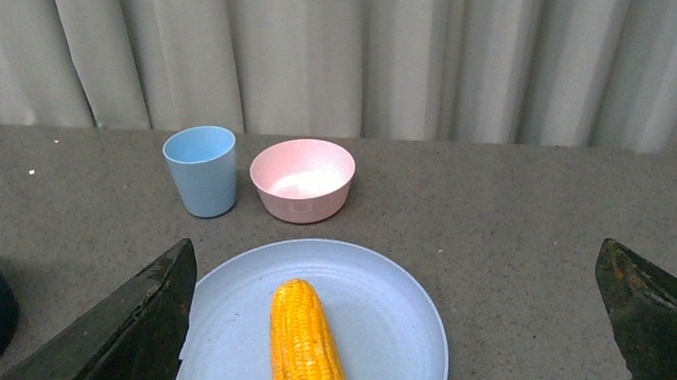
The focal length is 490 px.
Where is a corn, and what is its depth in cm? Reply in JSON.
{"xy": [309, 379], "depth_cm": 32.5}
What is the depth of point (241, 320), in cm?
41.8
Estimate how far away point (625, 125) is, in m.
0.694
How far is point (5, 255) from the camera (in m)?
0.503
